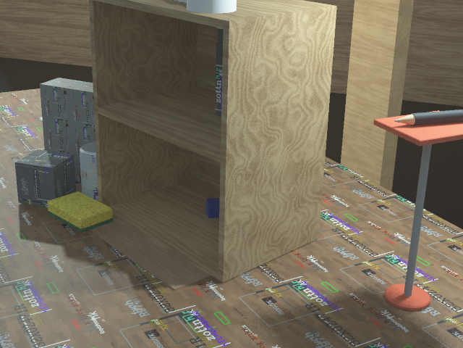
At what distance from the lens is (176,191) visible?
1.453 m

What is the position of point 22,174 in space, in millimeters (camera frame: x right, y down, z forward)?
(-401, 1, 1383)

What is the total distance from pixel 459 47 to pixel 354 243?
348.0 cm

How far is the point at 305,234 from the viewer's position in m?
1.268

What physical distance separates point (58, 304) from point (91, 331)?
0.093 meters

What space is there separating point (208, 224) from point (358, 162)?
166.8 centimetres

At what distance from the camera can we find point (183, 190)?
4.782 ft

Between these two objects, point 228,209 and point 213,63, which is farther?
point 213,63

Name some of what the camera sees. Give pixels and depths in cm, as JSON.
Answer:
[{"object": "sponge", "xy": [80, 211], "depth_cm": 131.7}]

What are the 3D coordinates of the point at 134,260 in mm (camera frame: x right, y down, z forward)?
(-162, 144, 1206)

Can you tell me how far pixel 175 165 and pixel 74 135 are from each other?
0.215 metres

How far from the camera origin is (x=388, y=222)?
137.6 cm

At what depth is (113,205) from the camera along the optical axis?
138.0 centimetres

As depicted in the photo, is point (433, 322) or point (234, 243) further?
point (234, 243)

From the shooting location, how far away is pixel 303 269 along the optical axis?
1.198 metres

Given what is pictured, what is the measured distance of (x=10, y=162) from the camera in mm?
1615

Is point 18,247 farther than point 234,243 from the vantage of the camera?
Yes

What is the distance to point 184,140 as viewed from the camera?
1.136 metres
